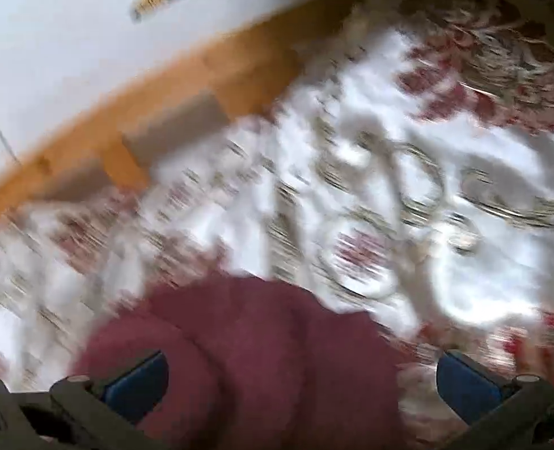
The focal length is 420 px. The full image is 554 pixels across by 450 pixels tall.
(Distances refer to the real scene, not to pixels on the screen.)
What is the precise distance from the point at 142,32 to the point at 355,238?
1.489 feet

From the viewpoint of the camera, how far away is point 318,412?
21.2 centimetres

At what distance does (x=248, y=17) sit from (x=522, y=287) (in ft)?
1.693

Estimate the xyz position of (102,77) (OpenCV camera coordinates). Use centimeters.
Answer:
(-26.4, -22.4, 57.1)

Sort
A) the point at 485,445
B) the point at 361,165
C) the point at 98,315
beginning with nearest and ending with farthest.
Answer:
the point at 485,445
the point at 361,165
the point at 98,315

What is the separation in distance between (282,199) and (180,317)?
0.134 meters

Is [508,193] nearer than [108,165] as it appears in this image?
Yes

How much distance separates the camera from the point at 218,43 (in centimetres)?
50.3

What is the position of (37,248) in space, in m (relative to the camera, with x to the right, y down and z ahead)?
(-0.349, 0.029, 0.542)

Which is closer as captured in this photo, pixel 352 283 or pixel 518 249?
pixel 518 249

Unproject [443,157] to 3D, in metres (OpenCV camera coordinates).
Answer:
(0.118, -0.050, 0.281)

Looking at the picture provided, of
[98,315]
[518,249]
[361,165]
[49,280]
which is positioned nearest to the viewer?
[518,249]

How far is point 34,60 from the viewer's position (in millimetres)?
546

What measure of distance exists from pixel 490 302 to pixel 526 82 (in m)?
0.193

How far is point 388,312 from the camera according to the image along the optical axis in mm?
266

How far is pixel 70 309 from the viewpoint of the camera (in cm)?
46.0

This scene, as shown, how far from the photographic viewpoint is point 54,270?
523 mm

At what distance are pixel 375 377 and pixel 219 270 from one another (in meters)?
0.173

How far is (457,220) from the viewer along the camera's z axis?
24.7cm

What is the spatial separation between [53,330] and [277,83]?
0.419 m

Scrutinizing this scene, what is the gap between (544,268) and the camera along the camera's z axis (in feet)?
0.615

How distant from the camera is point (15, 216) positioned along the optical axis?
1.877ft
